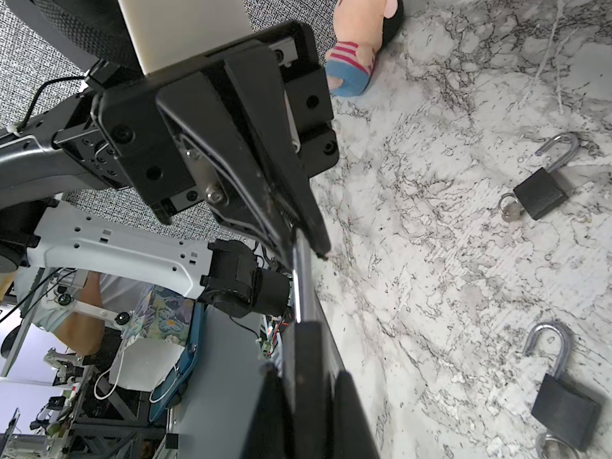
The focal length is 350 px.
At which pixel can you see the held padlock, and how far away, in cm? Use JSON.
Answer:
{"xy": [306, 381], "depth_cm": 8.1}

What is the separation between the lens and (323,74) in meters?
0.161

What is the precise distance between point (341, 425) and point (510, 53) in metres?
0.391

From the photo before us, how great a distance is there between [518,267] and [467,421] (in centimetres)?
12.1

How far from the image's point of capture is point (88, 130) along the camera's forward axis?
0.244m

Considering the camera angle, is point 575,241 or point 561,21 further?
point 561,21

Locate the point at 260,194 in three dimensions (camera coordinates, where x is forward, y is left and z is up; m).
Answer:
(0.106, 0.014, 0.010)

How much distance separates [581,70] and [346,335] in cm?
34.3

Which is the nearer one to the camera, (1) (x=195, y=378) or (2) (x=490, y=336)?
(2) (x=490, y=336)

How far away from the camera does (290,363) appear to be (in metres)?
0.085

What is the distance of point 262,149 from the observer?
11.7cm

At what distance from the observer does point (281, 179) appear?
0.110 m

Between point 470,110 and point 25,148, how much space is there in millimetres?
412

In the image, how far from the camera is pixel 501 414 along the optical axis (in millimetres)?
263

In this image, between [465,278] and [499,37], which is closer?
[465,278]

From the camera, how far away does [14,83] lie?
23.43 inches

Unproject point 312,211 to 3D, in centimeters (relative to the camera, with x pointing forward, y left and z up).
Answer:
(10.4, -0.2, 0.6)

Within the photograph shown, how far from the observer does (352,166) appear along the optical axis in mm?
529
